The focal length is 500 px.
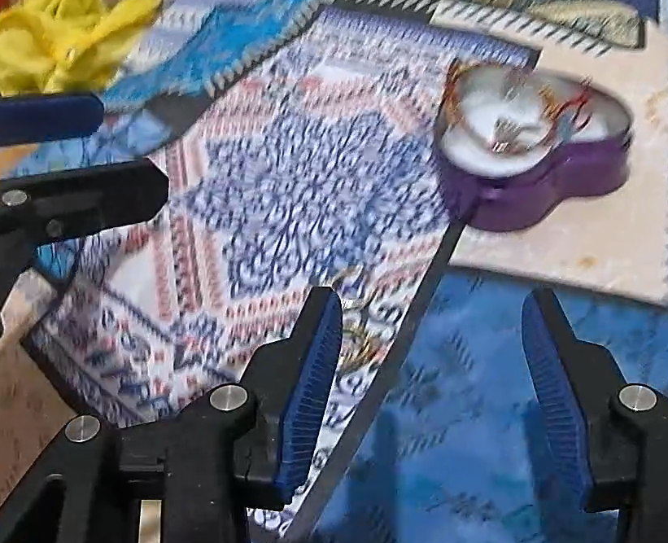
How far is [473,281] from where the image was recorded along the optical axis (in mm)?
206

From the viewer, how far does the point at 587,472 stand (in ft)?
0.215

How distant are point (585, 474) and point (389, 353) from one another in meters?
0.132

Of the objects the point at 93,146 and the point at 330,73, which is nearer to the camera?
the point at 93,146

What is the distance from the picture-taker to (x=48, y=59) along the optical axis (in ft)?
1.889

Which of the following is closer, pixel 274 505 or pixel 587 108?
pixel 274 505

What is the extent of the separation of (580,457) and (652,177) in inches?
8.11

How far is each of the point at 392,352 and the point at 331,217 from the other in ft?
0.264

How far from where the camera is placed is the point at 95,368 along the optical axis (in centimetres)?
19.5

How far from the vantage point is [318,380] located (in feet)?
0.338

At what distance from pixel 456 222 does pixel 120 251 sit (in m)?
0.161

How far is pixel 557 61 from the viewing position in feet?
0.970

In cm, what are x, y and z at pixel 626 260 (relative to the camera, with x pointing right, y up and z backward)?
(12.3, 0.1, -18.9)

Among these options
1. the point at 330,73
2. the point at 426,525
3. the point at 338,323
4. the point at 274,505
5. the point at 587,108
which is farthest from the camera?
the point at 330,73

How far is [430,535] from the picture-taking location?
0.483 feet

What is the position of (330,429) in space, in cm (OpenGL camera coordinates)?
(-0.3, -5.8, -18.0)

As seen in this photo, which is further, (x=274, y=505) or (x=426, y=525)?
(x=426, y=525)

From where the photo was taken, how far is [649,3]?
462 mm

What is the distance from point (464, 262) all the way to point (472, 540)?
117mm

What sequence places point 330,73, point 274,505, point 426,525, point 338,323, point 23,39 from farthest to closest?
point 23,39
point 330,73
point 426,525
point 338,323
point 274,505

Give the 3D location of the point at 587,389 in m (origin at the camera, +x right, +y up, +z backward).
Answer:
(0.043, -0.022, -0.079)

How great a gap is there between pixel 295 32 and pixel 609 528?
36.3 cm

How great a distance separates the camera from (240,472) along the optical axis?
0.074m
